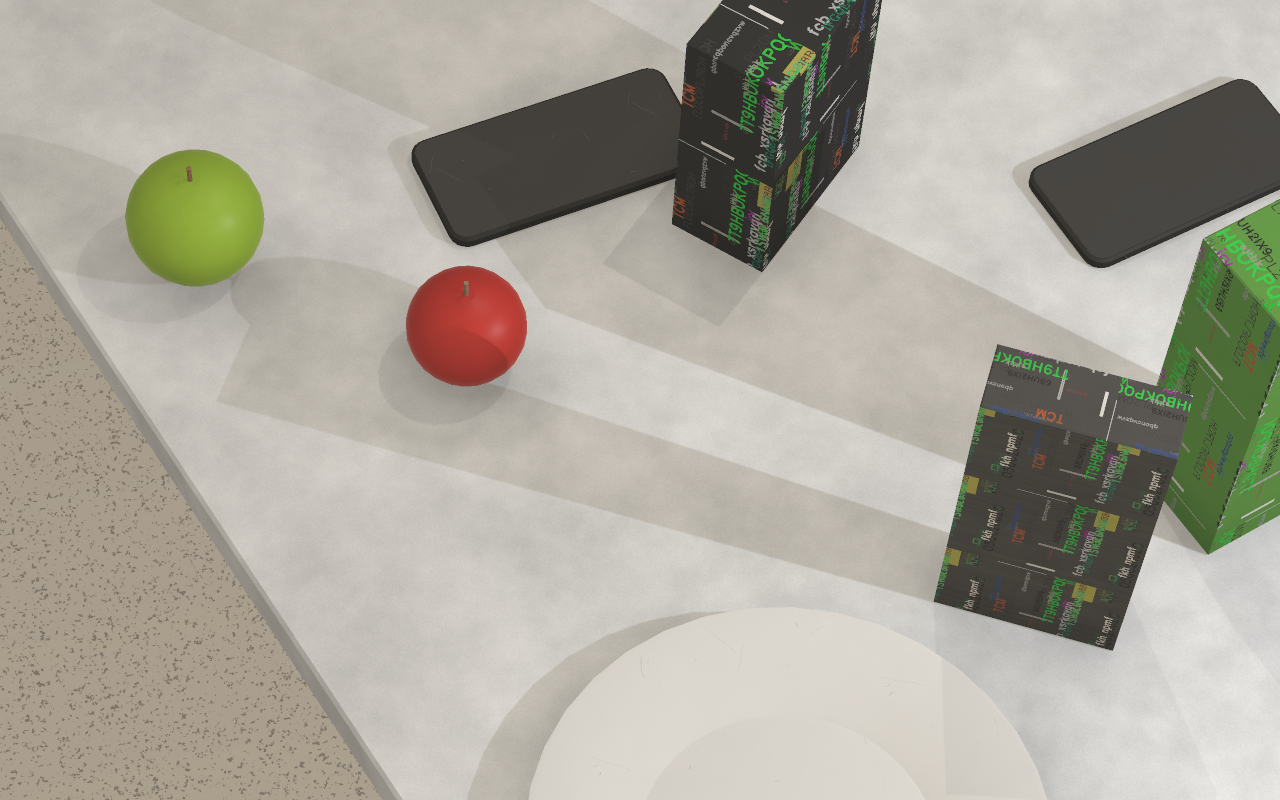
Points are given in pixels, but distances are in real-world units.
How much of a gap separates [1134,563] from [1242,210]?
12.04 inches

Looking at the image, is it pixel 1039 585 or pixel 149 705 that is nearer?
pixel 1039 585

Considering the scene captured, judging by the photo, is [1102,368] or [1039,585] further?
[1102,368]

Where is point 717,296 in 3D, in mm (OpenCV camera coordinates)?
(42, -55, 1730)

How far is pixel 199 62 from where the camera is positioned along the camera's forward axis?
1.80 m

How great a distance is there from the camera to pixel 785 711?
1590 mm

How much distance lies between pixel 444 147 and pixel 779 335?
0.704 ft

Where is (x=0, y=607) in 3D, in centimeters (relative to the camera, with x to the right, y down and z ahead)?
(-46.4, 15.1, 234.4)

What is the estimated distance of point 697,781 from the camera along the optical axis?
1568 mm

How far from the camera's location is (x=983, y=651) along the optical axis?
161.8 cm

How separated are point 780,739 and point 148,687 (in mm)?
845

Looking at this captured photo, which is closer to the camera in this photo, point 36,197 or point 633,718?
point 633,718

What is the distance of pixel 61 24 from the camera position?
1.81 m

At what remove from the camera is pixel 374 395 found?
168.7 cm

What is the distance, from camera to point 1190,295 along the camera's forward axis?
1551mm

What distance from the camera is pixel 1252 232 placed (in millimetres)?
1518

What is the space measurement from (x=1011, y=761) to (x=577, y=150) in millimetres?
429
